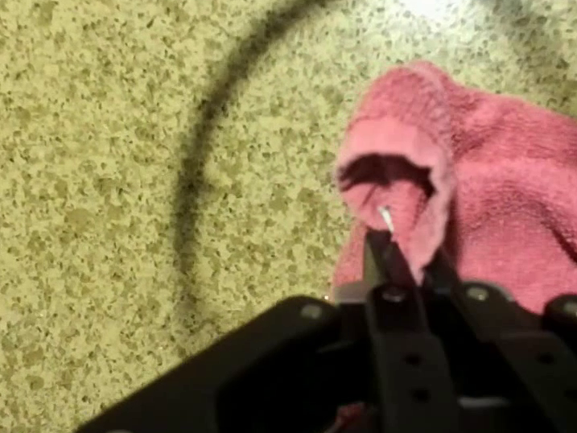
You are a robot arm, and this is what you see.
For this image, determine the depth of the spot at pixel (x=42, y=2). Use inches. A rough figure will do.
11 in
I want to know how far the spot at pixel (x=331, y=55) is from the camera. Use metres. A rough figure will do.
0.25 m
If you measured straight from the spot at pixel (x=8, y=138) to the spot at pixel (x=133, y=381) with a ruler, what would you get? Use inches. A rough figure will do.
5 in
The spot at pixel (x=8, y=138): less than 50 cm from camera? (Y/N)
Y
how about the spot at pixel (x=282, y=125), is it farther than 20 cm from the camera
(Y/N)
Y
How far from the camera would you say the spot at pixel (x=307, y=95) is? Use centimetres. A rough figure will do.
25 cm
